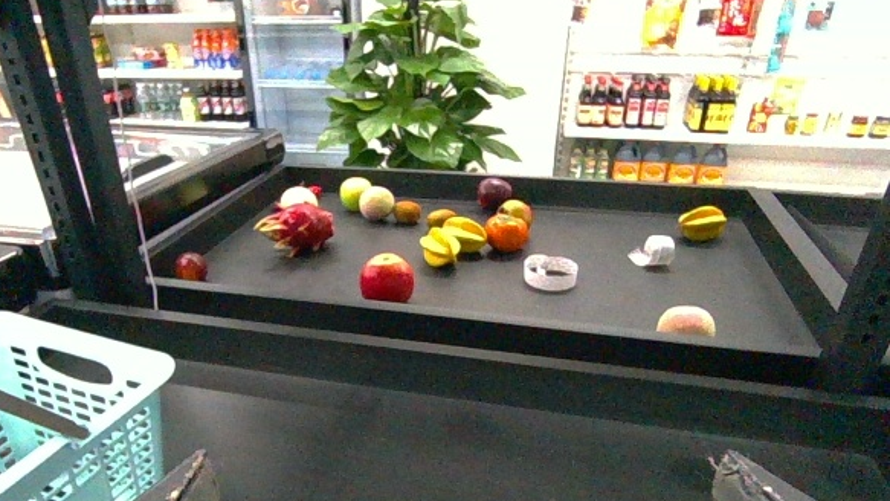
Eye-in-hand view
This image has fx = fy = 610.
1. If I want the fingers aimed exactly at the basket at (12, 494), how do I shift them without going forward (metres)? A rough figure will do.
left 0.28 and down 0.24
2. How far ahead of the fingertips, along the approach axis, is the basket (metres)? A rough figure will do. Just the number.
0.23
